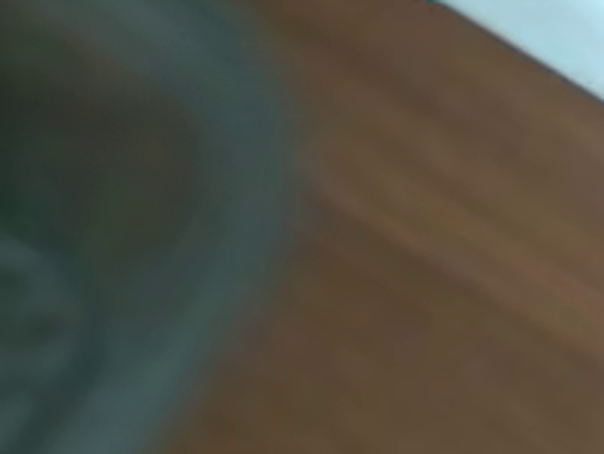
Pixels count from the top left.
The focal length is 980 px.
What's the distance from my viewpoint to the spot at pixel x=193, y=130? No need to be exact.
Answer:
around 12 inches
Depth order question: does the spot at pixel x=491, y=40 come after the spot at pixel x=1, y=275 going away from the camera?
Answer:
yes
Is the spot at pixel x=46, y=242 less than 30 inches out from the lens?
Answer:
yes
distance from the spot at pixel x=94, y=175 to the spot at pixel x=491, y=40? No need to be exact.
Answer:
around 12 inches
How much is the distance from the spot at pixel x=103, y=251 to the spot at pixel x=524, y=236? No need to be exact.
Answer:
around 10 inches
